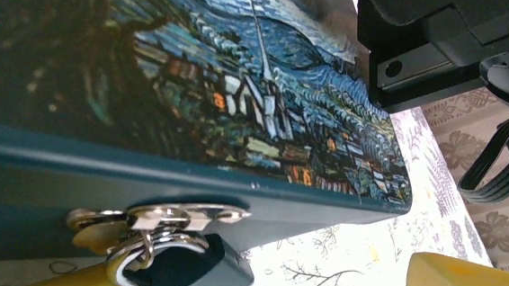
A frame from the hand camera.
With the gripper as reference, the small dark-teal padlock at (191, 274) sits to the left.
